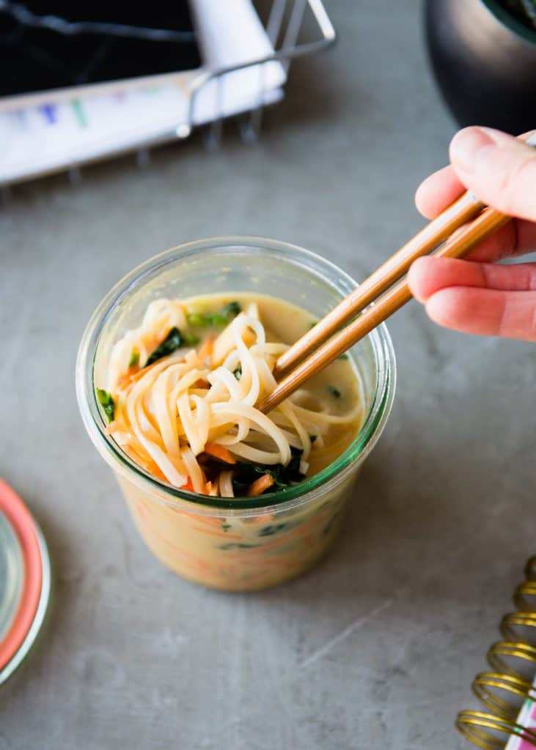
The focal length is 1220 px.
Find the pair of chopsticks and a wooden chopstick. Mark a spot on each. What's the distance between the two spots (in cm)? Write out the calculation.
Pair of chopsticks: pixel (379, 285), depth ≈ 38.6 cm
Wooden chopstick: pixel (380, 309), depth ≈ 38.4 cm
Difference across the image ≈ 0.8 cm
Depth difference = 38.6 - 38.4 = 0.2 cm
Straight-line distance = sqrt(difference across the image^2 + depth difference^2) = sqrt(0.8^2 + 0.2^2) = 0.8 cm
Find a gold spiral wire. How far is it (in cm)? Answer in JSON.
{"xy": [501, 685], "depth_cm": 44.9}
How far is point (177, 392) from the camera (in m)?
0.414
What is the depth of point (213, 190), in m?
0.569
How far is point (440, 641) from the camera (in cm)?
47.5
